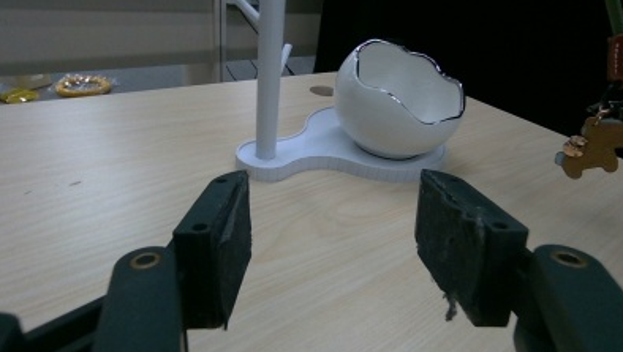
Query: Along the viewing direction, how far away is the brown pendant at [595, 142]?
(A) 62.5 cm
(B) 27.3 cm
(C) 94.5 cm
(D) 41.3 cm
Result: (B) 27.3 cm
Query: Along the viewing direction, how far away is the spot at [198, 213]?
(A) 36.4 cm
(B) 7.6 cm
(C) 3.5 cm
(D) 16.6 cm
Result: (B) 7.6 cm
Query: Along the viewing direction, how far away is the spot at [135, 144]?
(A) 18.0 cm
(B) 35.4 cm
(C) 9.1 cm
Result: (B) 35.4 cm
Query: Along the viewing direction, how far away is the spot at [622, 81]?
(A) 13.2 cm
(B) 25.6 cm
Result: (B) 25.6 cm
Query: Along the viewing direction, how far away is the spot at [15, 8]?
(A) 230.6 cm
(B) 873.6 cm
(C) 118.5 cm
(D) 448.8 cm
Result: (C) 118.5 cm
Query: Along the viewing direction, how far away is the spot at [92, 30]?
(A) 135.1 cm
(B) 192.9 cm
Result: (A) 135.1 cm
